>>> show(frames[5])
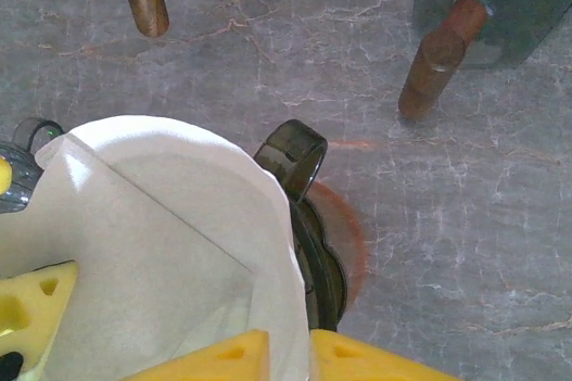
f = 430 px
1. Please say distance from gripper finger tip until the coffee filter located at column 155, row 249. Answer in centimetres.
roughly 7.8 cm
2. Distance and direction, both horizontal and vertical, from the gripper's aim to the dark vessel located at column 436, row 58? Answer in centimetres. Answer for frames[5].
6.3 cm to the right, then 4.5 cm up
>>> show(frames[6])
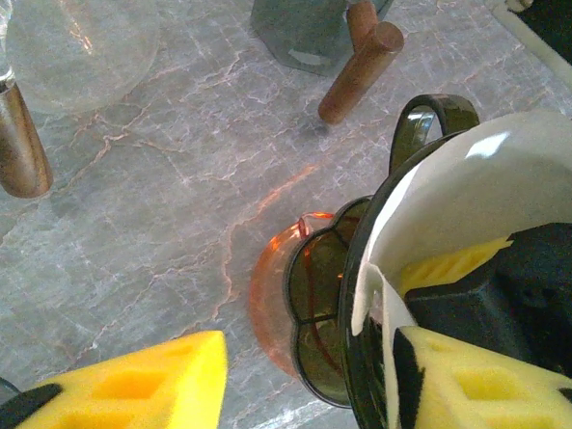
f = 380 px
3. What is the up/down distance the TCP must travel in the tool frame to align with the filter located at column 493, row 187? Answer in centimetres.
3.1 cm up
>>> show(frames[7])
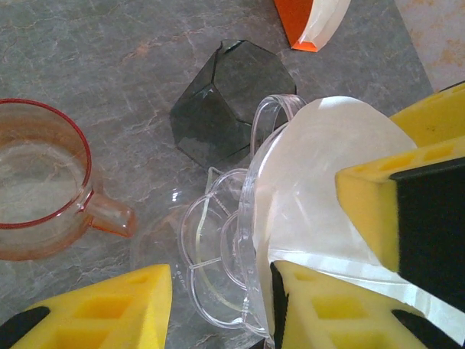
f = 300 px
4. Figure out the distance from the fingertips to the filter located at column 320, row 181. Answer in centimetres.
roughly 7.2 cm
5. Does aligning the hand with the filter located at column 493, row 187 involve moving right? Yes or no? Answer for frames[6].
yes
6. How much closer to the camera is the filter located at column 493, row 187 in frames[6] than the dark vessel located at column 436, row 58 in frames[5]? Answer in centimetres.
7.3 cm
